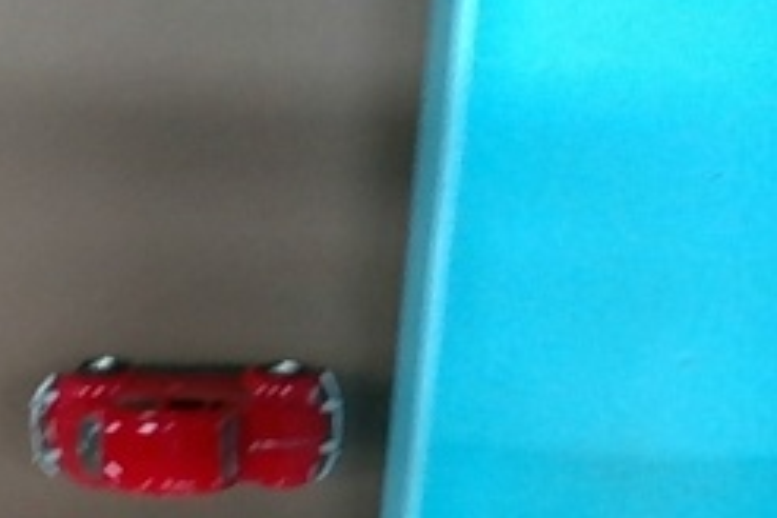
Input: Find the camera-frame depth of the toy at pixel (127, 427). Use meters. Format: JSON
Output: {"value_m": 0.442}
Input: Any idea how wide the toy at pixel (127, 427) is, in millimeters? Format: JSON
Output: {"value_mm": 47}
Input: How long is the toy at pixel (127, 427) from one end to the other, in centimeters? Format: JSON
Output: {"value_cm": 11.7}
